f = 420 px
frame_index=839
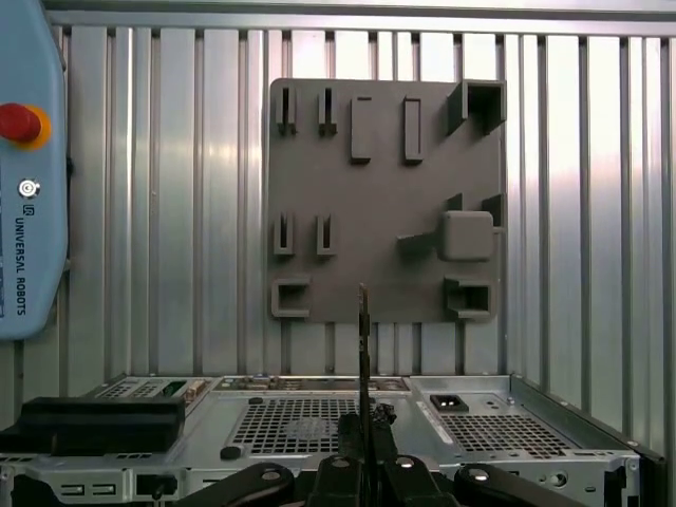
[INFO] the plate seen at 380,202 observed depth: 37.3 centimetres
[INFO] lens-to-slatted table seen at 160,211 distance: 37.1 centimetres
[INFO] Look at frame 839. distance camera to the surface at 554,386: 38.3 centimetres
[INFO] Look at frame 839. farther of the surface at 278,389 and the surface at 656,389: the surface at 656,389
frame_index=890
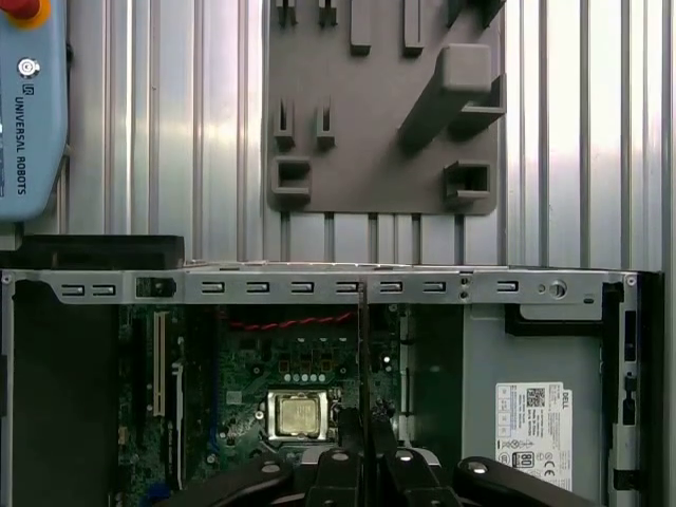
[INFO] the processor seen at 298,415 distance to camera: 35.9 centimetres
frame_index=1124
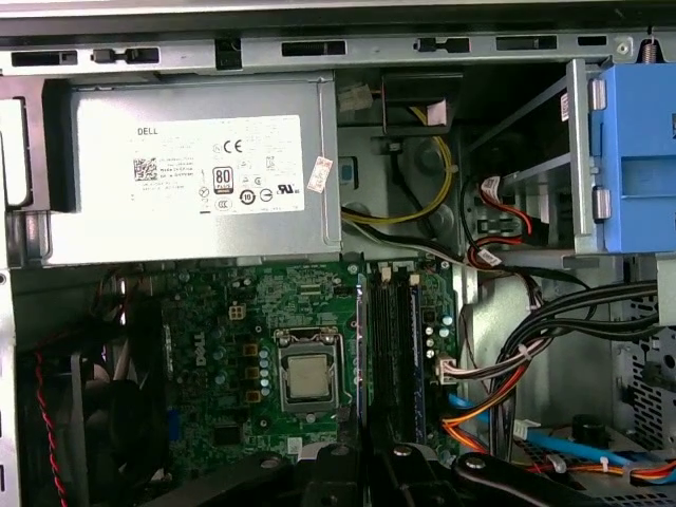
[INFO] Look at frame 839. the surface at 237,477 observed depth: 10.2 centimetres
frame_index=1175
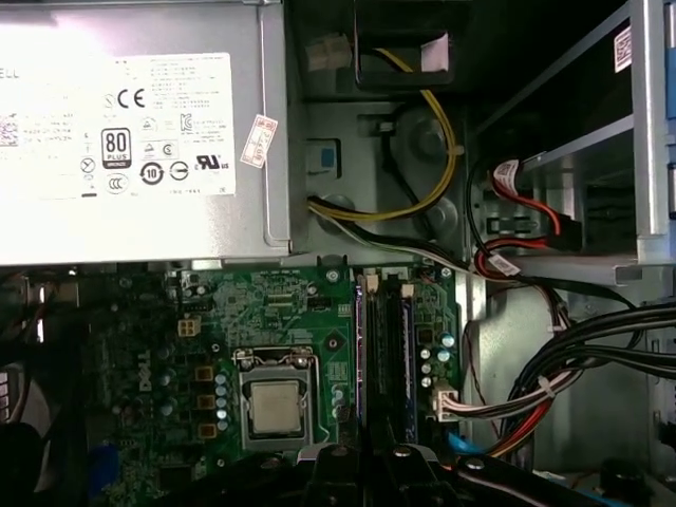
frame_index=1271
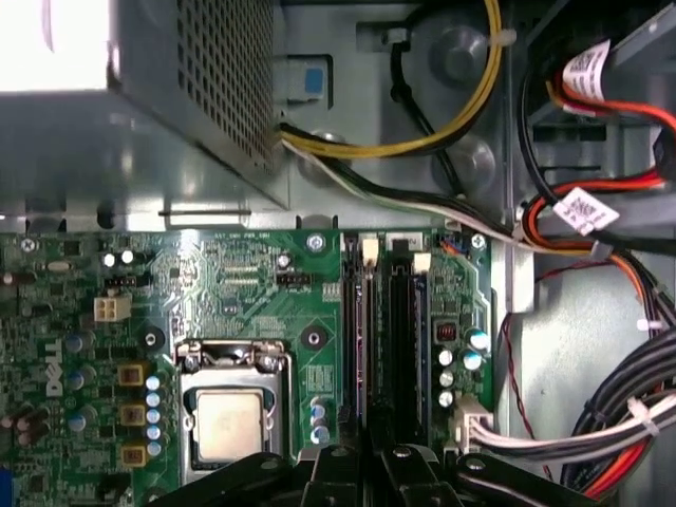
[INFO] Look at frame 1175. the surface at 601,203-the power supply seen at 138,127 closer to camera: the power supply seen at 138,127
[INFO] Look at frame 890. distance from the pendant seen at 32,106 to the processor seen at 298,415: 33.7 centimetres
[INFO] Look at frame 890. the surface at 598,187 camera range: 38.5 centimetres
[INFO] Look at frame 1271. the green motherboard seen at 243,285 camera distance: 19.1 centimetres
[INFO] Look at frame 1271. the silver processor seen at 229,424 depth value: 18.6 centimetres
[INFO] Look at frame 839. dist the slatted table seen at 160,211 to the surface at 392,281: 21.6 centimetres
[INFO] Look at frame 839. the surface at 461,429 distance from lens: 28.2 centimetres
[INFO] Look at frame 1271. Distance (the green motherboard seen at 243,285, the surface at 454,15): 16.1 centimetres
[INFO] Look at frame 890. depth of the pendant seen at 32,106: 33.6 centimetres
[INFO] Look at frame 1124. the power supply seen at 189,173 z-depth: 18.5 centimetres
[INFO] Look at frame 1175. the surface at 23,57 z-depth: 12.3 centimetres
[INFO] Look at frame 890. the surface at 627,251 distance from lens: 38.6 centimetres
